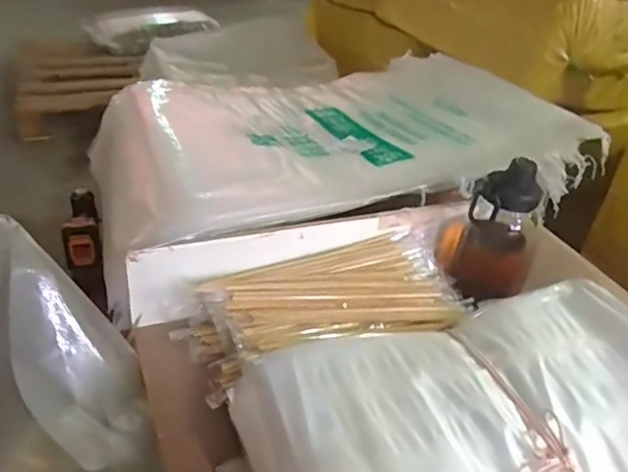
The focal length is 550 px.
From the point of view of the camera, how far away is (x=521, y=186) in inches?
25.75

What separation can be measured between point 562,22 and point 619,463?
3.188 feet

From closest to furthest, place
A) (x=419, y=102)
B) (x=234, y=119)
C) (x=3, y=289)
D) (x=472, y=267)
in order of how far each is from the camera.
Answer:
(x=3, y=289)
(x=472, y=267)
(x=234, y=119)
(x=419, y=102)

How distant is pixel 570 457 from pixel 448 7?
4.690ft

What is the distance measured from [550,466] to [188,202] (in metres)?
0.455

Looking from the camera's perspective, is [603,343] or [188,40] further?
[188,40]

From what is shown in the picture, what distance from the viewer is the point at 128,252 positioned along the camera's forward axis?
59.1 cm

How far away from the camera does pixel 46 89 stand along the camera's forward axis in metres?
1.717

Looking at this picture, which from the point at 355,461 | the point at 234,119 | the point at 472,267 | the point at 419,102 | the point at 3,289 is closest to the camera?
the point at 355,461

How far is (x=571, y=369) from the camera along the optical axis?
1.700ft

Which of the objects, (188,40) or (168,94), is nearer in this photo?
(168,94)

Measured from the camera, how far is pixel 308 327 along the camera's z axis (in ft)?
1.922

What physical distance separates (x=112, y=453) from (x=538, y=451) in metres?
0.383

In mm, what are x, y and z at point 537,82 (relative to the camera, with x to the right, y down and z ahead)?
(495, -339, 1218)

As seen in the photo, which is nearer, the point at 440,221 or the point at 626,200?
the point at 440,221

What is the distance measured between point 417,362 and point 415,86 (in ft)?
2.109

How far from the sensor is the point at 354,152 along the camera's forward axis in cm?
81.3

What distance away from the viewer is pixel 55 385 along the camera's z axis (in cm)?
58.3

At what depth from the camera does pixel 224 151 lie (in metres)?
0.803

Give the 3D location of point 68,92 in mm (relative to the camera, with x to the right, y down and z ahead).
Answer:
(-761, -444, 1704)

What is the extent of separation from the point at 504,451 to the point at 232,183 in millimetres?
418

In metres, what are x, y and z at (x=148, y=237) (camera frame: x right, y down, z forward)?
(-0.179, 0.001, 0.595)

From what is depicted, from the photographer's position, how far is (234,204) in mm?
643
